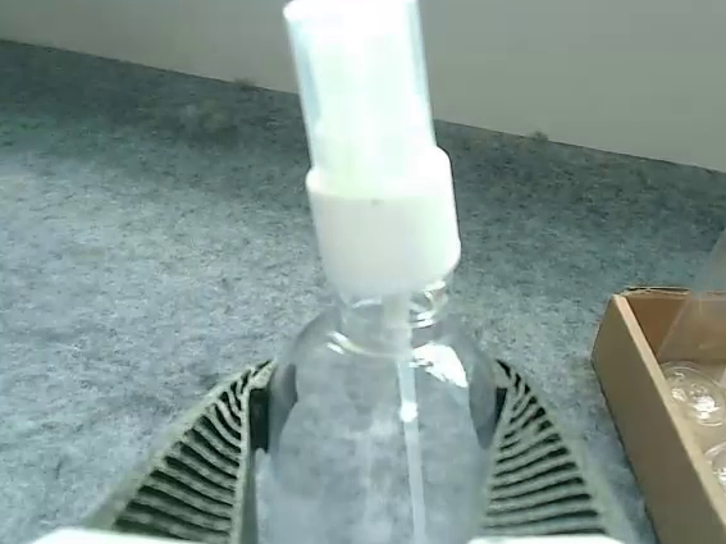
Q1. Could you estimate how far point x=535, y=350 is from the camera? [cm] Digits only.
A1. 27.4

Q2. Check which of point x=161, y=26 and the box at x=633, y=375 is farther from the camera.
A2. point x=161, y=26

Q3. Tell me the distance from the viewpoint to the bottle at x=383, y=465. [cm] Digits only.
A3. 9.1

